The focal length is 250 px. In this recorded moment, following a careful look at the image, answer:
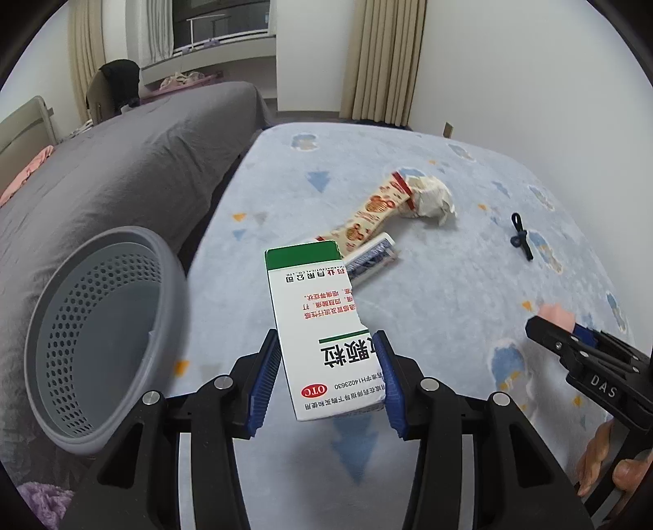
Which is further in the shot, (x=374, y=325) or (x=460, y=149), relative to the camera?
(x=460, y=149)

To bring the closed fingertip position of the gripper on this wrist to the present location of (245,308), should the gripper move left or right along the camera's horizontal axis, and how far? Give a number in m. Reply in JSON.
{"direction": "left", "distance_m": 0.068}

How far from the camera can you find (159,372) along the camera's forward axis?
0.143 meters

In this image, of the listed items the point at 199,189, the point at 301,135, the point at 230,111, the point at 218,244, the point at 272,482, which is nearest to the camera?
the point at 272,482

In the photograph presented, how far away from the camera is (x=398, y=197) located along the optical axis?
0.811 feet

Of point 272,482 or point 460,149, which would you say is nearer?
point 272,482

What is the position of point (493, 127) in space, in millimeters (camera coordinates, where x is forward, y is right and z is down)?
(722, 674, -591)

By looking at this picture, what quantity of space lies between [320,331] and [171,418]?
0.220 feet

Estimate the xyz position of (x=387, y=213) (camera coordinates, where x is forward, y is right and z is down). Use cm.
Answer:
(23.1, 5.7, -5.8)

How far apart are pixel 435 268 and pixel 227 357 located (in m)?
0.209

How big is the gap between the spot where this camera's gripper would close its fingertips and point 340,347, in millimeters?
34

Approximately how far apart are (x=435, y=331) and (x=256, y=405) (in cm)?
16.7

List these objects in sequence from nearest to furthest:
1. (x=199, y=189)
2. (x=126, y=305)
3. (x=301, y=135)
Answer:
(x=126, y=305)
(x=301, y=135)
(x=199, y=189)

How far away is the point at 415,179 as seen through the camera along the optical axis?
28.5cm

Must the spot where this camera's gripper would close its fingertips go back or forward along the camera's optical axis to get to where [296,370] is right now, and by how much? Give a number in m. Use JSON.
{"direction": "back", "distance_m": 0.039}

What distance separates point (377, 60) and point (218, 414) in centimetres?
202.2

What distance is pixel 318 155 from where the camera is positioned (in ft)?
1.227

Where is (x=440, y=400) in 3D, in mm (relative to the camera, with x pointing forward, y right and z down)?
(68, 37, 41)

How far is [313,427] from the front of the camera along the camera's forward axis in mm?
144

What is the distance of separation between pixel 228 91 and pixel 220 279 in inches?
37.53

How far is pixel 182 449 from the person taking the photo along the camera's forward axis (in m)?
0.120

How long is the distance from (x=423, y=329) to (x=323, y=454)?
0.126 m

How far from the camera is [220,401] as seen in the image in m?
0.066

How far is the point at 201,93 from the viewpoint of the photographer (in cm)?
74.2

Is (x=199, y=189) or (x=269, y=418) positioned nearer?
(x=269, y=418)

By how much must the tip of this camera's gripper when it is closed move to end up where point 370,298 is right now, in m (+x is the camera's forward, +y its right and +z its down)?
(0.081, 0.037, -0.013)

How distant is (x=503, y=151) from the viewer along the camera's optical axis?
0.694m
